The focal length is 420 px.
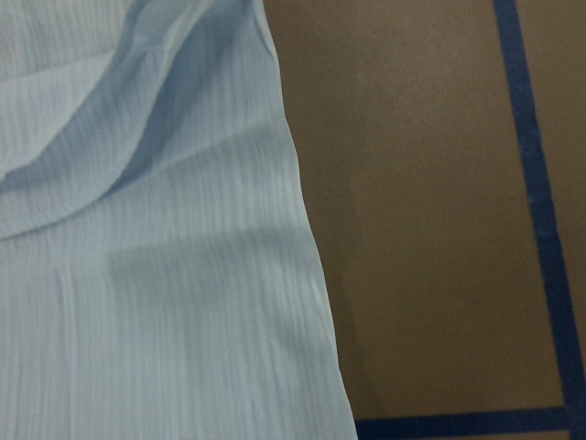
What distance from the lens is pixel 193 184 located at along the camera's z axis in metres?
0.207

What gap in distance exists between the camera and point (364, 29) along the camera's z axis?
0.208 m

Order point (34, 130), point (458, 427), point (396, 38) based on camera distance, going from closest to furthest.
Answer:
1. point (458, 427)
2. point (396, 38)
3. point (34, 130)

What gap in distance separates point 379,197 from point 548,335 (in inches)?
3.66

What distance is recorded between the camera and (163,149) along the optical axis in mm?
213

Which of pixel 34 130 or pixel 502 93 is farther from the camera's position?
pixel 34 130

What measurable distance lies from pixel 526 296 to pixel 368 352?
0.073 meters

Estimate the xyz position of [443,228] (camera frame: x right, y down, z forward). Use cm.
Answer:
(6.8, 0.5, 19.2)

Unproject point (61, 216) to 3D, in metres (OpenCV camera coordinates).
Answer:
(-0.121, -0.001, 0.220)

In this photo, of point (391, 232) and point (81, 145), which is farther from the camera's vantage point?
point (81, 145)

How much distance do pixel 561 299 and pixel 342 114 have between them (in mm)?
127

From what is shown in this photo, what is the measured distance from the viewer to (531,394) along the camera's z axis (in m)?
0.180

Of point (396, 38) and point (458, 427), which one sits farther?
point (396, 38)

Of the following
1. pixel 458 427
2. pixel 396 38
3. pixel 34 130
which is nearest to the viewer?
pixel 458 427

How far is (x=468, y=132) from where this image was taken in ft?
0.641

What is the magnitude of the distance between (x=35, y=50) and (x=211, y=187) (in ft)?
0.434

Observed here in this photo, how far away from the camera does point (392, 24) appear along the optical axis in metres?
0.207

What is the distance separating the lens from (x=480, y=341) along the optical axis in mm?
185

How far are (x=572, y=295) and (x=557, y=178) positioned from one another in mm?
51

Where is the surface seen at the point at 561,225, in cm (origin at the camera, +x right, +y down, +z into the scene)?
(11.7, 0.3, 18.5)

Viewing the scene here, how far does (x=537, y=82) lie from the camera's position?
0.633ft

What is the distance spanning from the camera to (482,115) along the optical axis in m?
0.195

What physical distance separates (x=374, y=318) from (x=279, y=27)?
15.1 cm
